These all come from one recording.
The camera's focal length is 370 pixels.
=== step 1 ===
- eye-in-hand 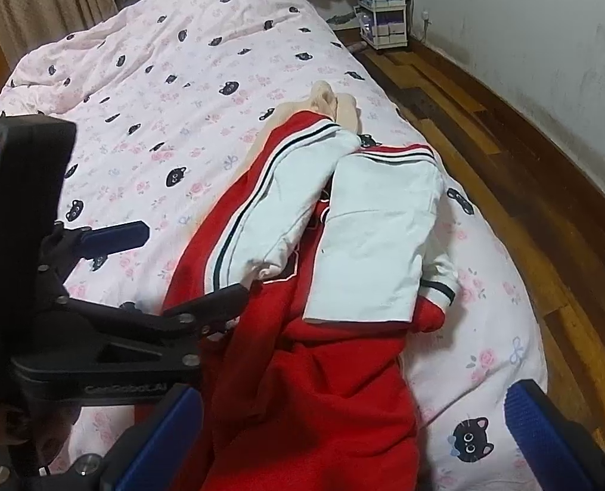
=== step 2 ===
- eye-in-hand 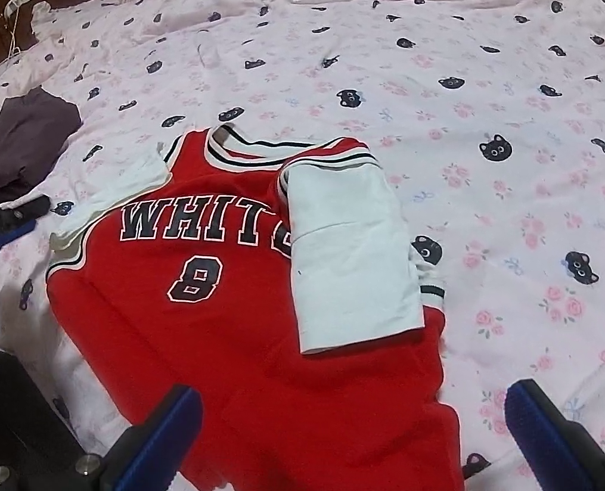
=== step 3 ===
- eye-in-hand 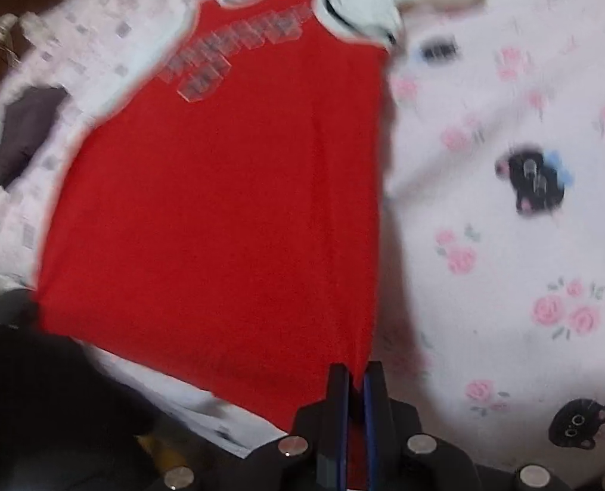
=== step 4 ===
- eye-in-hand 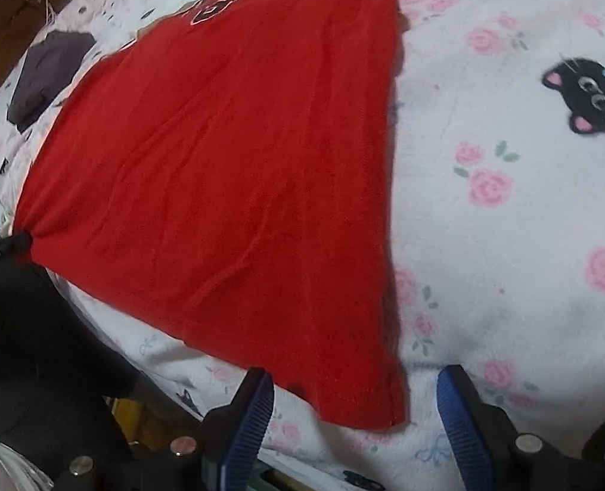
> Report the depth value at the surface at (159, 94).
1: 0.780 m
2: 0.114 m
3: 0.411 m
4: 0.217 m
4: 0.217 m
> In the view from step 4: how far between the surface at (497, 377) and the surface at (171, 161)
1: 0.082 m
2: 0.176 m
2: 0.176 m
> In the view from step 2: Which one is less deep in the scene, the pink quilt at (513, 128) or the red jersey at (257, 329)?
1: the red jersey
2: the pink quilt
1: the red jersey
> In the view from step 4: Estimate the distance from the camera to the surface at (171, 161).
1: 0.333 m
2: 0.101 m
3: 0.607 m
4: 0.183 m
4: 0.183 m
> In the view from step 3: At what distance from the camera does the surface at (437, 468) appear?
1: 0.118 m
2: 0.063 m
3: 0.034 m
2: 0.063 m
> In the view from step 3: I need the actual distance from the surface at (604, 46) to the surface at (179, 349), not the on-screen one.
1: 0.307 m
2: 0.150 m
1: 0.307 m
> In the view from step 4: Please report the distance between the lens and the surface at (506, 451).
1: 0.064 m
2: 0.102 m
1: 0.064 m
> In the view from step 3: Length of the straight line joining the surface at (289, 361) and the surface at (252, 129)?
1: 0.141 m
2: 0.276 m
1: 0.141 m
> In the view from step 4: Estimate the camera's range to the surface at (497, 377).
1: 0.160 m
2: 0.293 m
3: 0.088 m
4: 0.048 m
3: 0.088 m
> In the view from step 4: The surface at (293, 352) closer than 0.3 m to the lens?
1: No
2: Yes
2: Yes
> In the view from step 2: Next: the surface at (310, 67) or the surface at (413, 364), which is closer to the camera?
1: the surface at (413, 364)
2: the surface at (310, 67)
1: the surface at (413, 364)
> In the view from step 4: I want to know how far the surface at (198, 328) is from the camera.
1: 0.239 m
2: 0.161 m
2: 0.161 m
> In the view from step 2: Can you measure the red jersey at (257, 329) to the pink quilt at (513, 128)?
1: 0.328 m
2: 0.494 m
1: 0.328 m
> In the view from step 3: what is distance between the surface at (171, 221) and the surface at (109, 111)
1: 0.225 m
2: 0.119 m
1: 0.225 m
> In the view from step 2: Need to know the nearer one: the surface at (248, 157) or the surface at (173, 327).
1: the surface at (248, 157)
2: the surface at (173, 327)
2: the surface at (173, 327)
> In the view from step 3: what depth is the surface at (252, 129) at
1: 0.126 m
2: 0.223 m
2: 0.223 m
